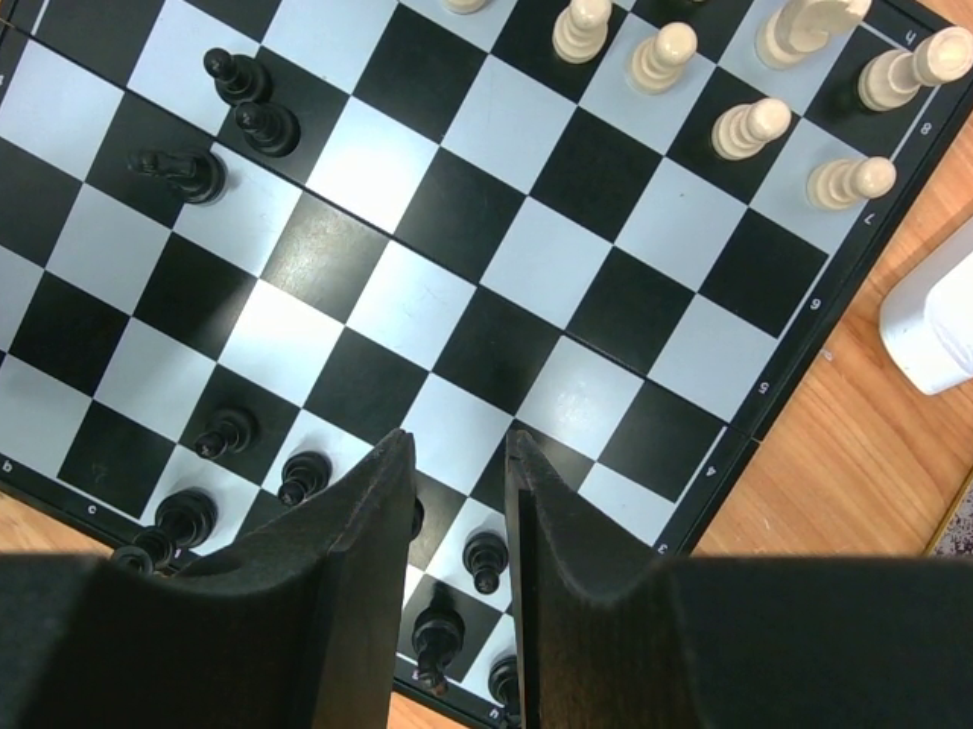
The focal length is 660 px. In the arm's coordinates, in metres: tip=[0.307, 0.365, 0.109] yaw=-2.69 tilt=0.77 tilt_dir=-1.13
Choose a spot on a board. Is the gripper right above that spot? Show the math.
Board: at (502, 265)
Going straight down, the gripper lands at: (464, 400)
Gap right in the picture ≈ 0.012 m
Gap up in the picture ≈ 0.044 m
Picture right, in the arm's axes = (cos(yaw), sin(yaw)) = (cos(-2.69), sin(-2.69)) = (-0.900, -0.436)
Picture up, in the arm's axes = (-sin(yaw), cos(yaw)) = (0.436, -0.900)
Move = gap right × picture right + gap up × picture up = 0.012 × (-0.900, -0.436) + 0.044 × (0.436, -0.900) = (0.008, -0.045) m
Goal = tip + move = (0.307, 0.365) + (0.008, -0.045) = (0.315, 0.320) m
Distance to move = √(0.008² + (-0.045)²) = 0.046 m
Lined up (within 0.02 m)? 0.046 ≥ 0.02, so no
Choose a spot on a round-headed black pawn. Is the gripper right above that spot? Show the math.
Round-headed black pawn: at (484, 547)
Going straight down, the gripper lands at: (464, 400)
Gap right in the picture ≈ 0.006 m
Gap up in the picture ≈ -0.049 m
Picture right, in the arm's axes = (cos(yaw), sin(yaw)) = (cos(-2.69), sin(-2.69)) = (-0.900, -0.436)
Picture up, in the arm's axes = (-sin(yaw), cos(yaw)) = (0.436, -0.900)
Move = gap right × picture right + gap up × picture up = 0.006 × (-0.900, -0.436) + (-0.049) × (0.436, -0.900) = (-0.027, 0.041) m
Goal = tip + move = (0.307, 0.365) + (-0.027, 0.041) = (0.280, 0.406) m
Distance to move = √((-0.027)² + 0.041²) = 0.049 m
Lined up (within 0.02 m)? 0.049 ≥ 0.02, so no
